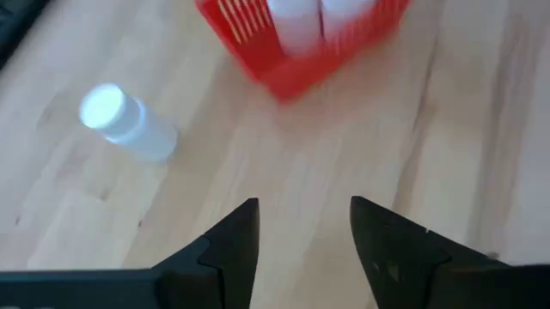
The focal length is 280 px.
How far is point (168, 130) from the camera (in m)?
0.245
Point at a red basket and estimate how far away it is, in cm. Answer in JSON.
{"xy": [237, 17], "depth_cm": 25.5}
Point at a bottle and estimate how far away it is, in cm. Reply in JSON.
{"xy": [115, 114], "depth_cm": 19.1}
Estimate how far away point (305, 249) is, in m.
0.200
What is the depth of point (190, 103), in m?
0.269
